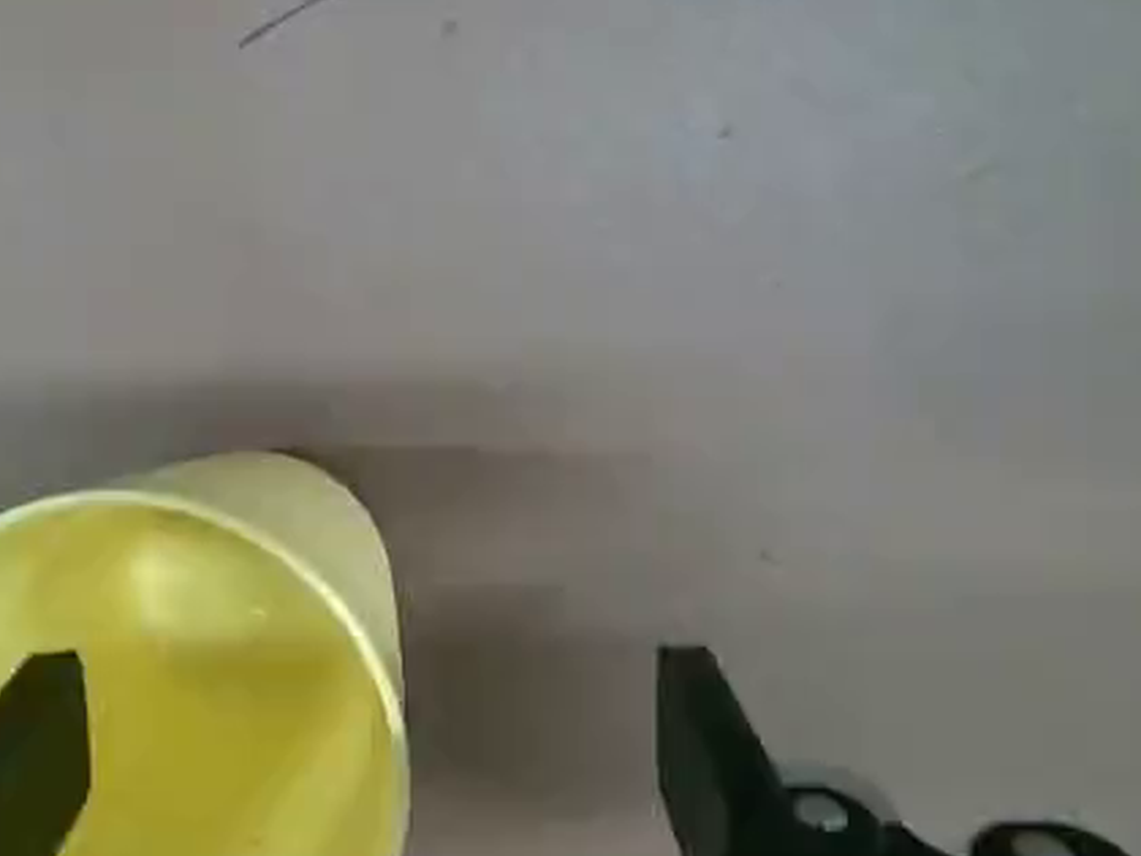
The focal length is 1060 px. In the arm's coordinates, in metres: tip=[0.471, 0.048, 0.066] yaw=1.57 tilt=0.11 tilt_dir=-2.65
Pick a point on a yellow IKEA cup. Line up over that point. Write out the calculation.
Yellow IKEA cup: at (221, 588)
Spot straight below the gripper: (380, 661)
Error right in the image ≈ -0.039 m
Error up in the image ≈ -0.006 m, ignoring height (the point only appears above the landing spot because of the viewpoint)
Image right, in the arm's axes = (cos(yaw), sin(yaw)) = (cos(1.57), sin(1.57)) = (0.001, 1.000)
Image up, in the arm's axes = (-sin(yaw), cos(yaw)) = (-1.000, 0.001)
Move = error right × image right + error up × image up = -0.039 × (0.001, 1.000) + (-0.006) × (-1.000, 0.001) = (0.006, -0.039) m
New position = tip + move = (0.471, 0.048) + (0.006, -0.039) = (0.477, 0.009) m
Length of the move = √(0.006² + (-0.039)²) = 0.039 m
Lined up already (within 0.02 m)? 0.039 ≥ 0.02, so no
